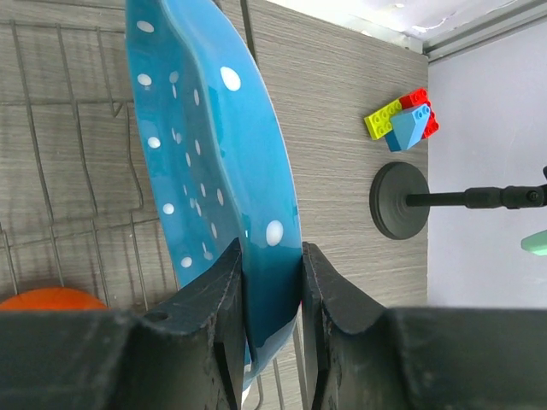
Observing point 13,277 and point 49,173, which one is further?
point 49,173

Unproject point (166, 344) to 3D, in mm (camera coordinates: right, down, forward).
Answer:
(-13, 17, 44)

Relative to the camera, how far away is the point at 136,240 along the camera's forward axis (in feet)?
1.15

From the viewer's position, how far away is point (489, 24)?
50.2 cm

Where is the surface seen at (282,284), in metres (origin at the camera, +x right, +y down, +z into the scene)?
(0.003, 0.027, 0.124)

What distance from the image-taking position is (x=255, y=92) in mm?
117

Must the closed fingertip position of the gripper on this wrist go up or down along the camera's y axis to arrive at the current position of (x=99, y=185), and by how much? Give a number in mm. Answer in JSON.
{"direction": "up", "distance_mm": 35}

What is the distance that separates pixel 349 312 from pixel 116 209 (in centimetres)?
31.0

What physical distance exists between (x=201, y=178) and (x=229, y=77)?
9.8cm

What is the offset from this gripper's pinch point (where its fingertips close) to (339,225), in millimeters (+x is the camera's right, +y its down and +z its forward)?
(84, 9, 323)

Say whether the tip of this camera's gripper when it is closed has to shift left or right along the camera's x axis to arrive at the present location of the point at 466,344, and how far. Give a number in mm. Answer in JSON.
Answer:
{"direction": "right", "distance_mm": 16}

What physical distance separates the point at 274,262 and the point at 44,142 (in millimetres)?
283

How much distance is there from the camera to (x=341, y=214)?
473mm

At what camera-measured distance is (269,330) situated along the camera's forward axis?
124 mm

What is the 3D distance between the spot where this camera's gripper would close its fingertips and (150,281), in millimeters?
244

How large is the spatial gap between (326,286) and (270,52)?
0.39 meters

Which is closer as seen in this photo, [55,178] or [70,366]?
[70,366]

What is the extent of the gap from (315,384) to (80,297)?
0.26m

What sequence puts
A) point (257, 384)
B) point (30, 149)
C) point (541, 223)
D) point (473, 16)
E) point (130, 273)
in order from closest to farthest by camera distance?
1. point (30, 149)
2. point (130, 273)
3. point (257, 384)
4. point (541, 223)
5. point (473, 16)

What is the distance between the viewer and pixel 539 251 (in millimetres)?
353

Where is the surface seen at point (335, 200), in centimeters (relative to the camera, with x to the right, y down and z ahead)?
(7.9, -0.6, 46.9)

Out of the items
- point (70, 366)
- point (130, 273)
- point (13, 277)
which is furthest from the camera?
point (130, 273)

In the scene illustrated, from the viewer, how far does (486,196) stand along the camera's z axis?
39.9 cm

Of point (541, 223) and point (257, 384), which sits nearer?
point (257, 384)

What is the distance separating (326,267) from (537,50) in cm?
53.4

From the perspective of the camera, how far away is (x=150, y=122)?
9.63 inches

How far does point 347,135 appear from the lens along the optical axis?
481mm
